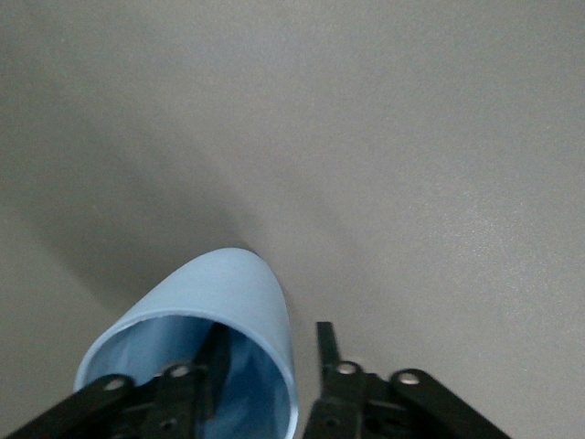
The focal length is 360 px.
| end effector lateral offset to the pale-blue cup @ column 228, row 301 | 15 mm to the left |
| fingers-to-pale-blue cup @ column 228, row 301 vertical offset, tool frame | 35 mm up |
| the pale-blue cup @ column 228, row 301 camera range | 135 mm |
